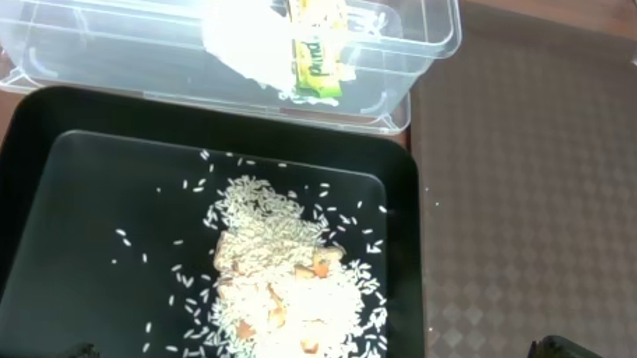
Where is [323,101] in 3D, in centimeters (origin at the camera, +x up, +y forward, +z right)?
(6.0, 35.8, 0.4)

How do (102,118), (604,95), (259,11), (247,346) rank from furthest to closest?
(604,95) > (259,11) > (102,118) > (247,346)

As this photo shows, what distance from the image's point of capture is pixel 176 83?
33.7 centimetres

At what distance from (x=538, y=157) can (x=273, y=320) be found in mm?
275

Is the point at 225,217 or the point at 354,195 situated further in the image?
the point at 354,195

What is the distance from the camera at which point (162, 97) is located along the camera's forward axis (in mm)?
347

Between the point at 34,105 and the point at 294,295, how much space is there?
0.21 m

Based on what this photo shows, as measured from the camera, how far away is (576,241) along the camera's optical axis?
14.78 inches

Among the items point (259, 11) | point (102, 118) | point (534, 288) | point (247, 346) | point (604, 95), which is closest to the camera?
point (247, 346)

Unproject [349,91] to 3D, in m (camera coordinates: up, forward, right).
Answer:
(0.065, 0.344, 0.023)

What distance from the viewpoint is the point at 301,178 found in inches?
13.66

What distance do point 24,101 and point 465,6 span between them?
0.40 meters

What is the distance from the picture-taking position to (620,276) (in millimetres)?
370

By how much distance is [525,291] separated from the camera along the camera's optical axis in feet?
1.13

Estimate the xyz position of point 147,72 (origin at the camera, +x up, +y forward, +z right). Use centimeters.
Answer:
(7.6, 32.5, -12.2)

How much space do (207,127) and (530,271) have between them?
0.888 ft

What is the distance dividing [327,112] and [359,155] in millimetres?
48

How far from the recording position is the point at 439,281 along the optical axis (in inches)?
13.15

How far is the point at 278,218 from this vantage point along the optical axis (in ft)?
1.07

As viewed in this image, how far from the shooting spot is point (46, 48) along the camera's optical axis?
0.31 metres

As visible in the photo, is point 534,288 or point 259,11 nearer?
point 534,288

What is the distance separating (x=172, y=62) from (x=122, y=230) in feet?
0.39

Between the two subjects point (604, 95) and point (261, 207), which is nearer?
point (261, 207)
